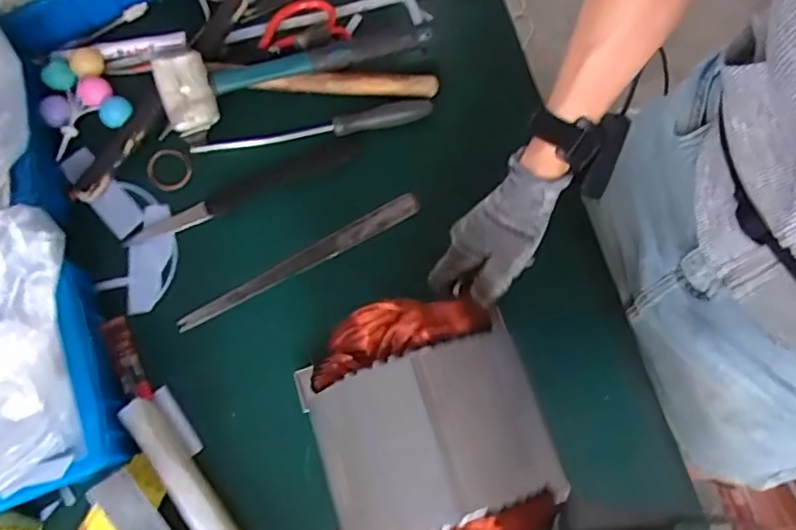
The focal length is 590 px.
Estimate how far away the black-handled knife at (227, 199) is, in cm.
60.4
